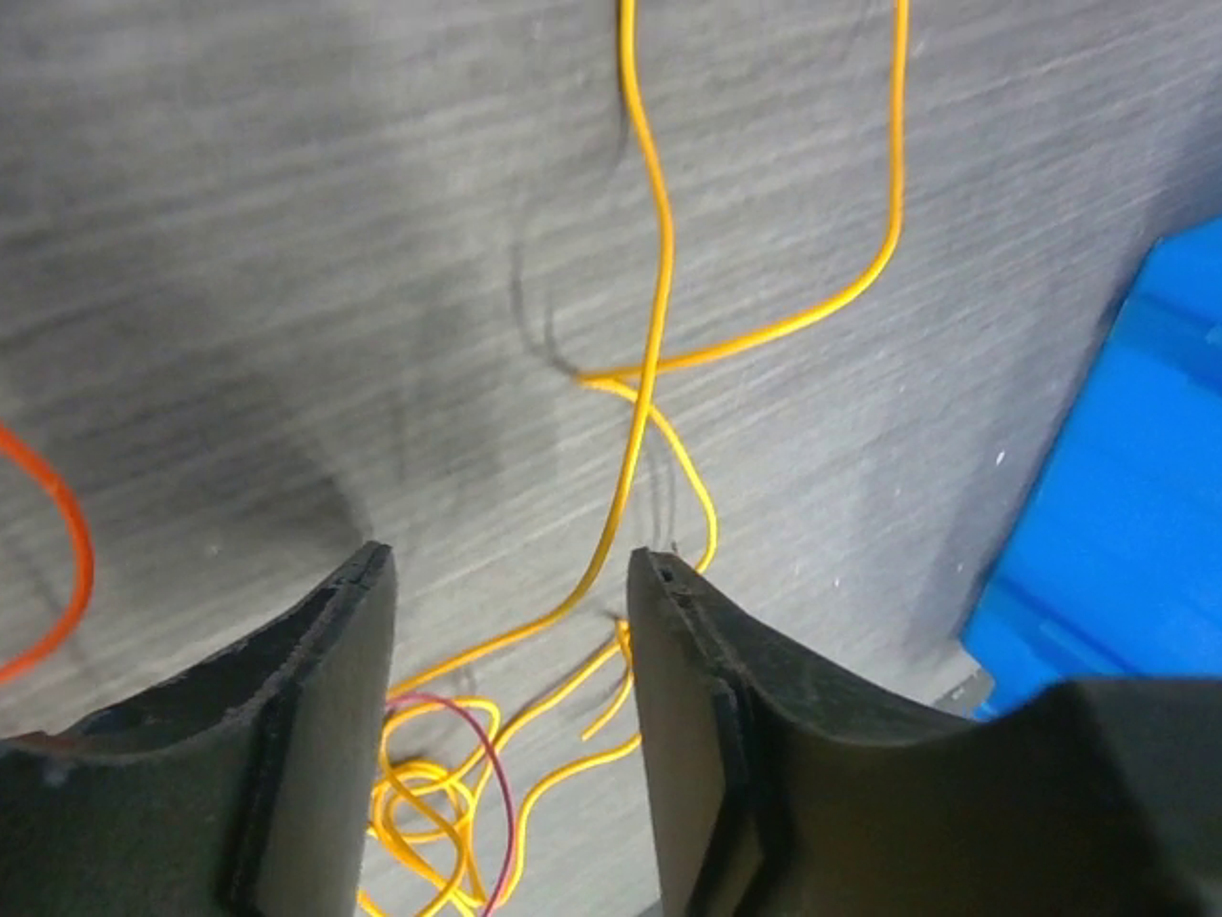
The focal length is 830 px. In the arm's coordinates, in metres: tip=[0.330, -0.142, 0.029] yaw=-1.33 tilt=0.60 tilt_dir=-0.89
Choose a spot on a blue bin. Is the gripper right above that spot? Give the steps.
Blue bin: pixel (1171, 572)
Going straight down, the gripper lands at: (471, 505)
Error right in the image ≈ 0.248 m
Error up in the image ≈ -0.100 m
Image right, in the arm's axes = (cos(yaw), sin(yaw)) = (cos(-1.33), sin(-1.33)) = (0.238, -0.971)
Image up, in the arm's axes = (-sin(yaw), cos(yaw)) = (0.971, 0.238)
Move = error right × image right + error up × image up = 0.248 × (0.238, -0.971) + (-0.100) × (0.971, 0.238) = (-0.038, -0.265) m
Target = tip + move = (0.330, -0.142) + (-0.038, -0.265) = (0.292, -0.407) m
Length of the move = √((-0.038)² + (-0.265)²) = 0.268 m
Lined up (within 0.02 m)? 0.268 ≥ 0.02, so no
